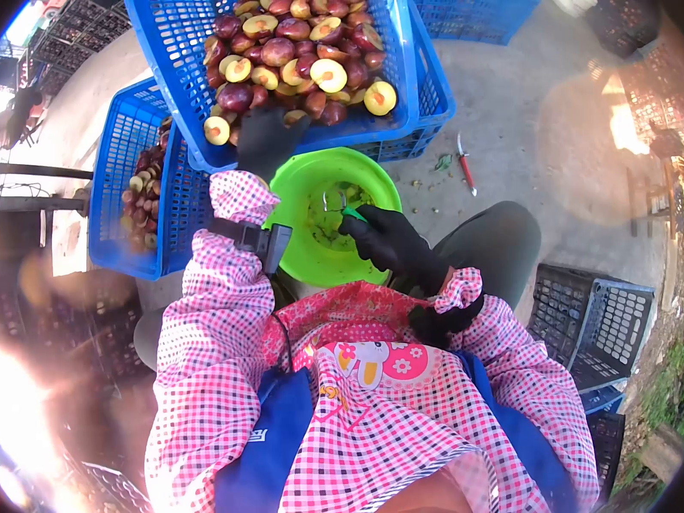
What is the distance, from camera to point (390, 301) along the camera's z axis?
0.45 meters

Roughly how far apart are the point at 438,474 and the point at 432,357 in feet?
0.58

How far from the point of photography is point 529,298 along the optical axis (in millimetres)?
716

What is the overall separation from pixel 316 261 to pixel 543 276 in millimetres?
693

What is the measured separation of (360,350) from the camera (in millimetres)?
285

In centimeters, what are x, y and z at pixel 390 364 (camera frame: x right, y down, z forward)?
(5.6, 12.5, 28.1)

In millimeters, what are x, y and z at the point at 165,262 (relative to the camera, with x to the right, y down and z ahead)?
(-409, 11, 511)

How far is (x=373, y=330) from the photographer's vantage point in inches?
15.03

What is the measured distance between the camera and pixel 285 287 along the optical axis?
0.76 metres

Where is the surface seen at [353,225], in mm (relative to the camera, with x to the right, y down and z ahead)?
(14, -39, 323)

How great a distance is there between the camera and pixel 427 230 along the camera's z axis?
70.4 cm

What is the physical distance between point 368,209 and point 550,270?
636mm

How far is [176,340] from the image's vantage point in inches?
9.74

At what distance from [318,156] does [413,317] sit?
34.2 cm

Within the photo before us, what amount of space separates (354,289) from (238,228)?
0.855 feet

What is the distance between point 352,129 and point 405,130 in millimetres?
83

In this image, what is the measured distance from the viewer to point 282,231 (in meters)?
0.36

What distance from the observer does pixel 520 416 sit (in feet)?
0.55
